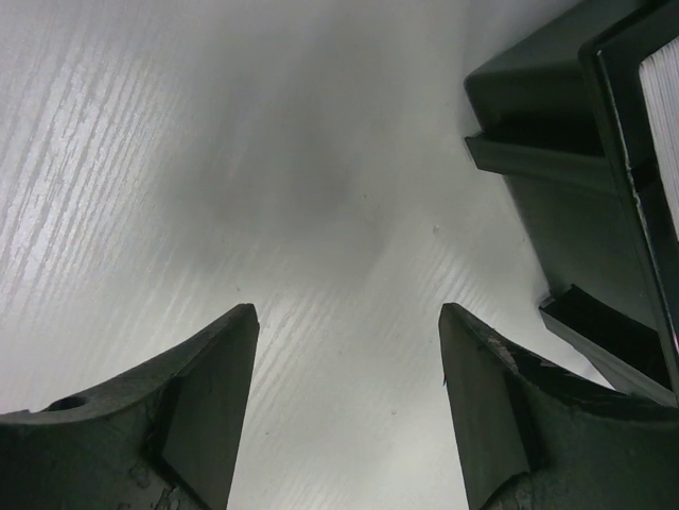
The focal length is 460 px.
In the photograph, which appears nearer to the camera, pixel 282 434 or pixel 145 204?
pixel 145 204

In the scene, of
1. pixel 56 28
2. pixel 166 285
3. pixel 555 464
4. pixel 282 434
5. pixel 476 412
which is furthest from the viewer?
pixel 282 434

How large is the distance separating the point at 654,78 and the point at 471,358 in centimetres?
7.9

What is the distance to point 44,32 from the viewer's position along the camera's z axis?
134 millimetres

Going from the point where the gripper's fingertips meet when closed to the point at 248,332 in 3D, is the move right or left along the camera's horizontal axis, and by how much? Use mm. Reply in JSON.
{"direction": "left", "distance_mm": 29}

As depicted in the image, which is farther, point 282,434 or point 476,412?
point 282,434

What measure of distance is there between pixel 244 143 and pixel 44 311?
0.088 meters

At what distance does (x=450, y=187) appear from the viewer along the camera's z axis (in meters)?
0.184

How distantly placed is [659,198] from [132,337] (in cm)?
17.1

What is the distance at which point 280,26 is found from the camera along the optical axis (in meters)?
0.150

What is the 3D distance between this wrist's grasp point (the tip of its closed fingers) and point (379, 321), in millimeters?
47

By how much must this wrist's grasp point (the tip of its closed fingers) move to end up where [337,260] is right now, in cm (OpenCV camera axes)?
(-0.3, -1.7, 3.0)

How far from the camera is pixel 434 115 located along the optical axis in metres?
0.173

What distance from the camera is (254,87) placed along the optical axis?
153 millimetres

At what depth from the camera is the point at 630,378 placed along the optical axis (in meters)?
0.170

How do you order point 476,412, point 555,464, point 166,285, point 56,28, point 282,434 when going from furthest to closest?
point 282,434 → point 166,285 → point 56,28 → point 476,412 → point 555,464

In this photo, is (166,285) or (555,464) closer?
(555,464)

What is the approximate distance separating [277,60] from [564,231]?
116 millimetres

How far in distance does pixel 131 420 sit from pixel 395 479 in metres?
0.188

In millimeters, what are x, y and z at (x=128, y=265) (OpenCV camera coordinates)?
(-72, 4, 159)

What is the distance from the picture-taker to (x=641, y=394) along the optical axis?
0.172 metres

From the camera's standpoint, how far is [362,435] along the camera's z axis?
20.9cm

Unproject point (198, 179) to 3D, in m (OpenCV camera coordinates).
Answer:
(-0.048, -0.026, 0.157)

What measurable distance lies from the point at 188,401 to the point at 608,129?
11.2cm

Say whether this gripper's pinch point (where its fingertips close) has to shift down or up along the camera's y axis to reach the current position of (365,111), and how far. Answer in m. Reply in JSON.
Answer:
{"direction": "up", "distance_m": 0.071}

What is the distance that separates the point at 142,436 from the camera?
0.227ft

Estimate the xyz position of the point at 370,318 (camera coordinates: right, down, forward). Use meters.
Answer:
(0.013, 0.026, 0.191)
